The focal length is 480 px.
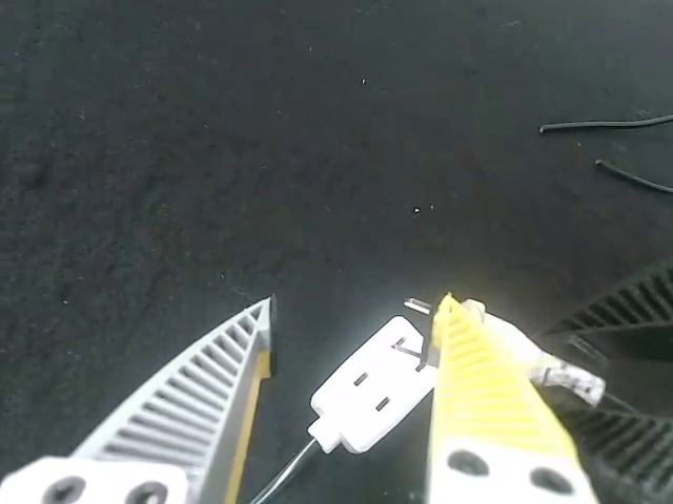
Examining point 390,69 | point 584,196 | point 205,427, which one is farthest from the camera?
point 390,69

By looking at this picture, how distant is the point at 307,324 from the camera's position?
0.20 metres

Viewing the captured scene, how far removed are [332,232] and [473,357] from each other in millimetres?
134

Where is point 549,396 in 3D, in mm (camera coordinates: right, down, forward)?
(59, 40, 125)

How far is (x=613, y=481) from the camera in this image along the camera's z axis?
0.09 meters

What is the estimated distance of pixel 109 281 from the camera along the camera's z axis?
0.20 meters

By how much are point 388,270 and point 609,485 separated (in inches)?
5.30

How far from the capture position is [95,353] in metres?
0.18

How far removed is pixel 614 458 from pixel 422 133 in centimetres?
19.8

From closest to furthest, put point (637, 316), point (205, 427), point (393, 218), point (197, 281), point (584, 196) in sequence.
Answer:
point (205, 427) → point (637, 316) → point (197, 281) → point (393, 218) → point (584, 196)

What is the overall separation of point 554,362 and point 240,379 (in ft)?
0.28

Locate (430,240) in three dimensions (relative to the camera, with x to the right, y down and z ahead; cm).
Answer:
(5.2, -0.2, 23.3)

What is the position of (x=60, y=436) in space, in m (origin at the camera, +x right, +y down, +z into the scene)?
(-0.092, 0.067, 0.167)

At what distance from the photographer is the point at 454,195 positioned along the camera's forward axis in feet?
0.82

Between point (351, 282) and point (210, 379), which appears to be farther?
point (351, 282)

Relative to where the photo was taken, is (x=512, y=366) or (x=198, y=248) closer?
(x=512, y=366)

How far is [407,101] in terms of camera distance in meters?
0.28

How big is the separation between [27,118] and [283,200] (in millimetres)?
126

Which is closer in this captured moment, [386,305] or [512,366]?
[512,366]

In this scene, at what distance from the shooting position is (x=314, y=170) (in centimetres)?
24.1

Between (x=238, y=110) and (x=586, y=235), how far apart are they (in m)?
0.19

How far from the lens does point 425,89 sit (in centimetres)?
28.3

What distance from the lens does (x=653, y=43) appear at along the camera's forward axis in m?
0.34
